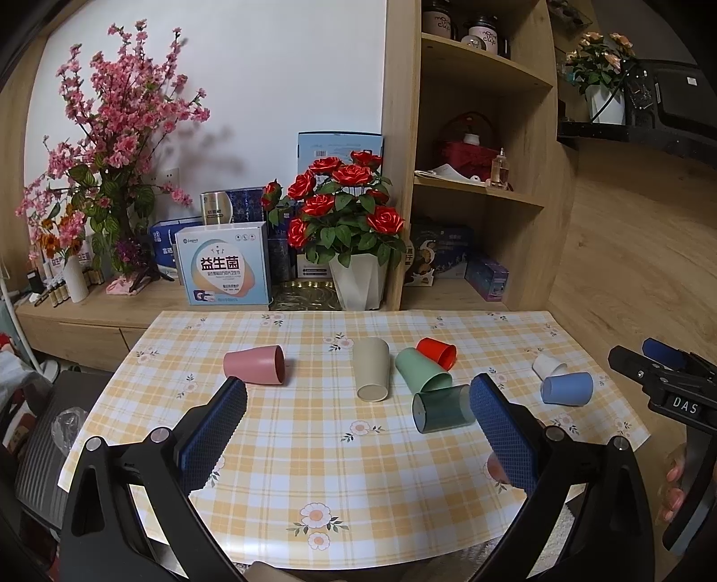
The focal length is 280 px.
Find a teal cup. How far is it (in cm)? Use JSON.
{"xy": [421, 372], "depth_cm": 44.6}
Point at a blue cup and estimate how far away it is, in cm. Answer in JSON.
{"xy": [571, 388], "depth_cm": 39.9}
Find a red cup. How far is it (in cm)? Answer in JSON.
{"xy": [444, 354], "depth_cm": 54.0}
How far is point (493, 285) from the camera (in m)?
0.848
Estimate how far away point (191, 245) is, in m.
0.679
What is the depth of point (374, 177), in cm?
57.9
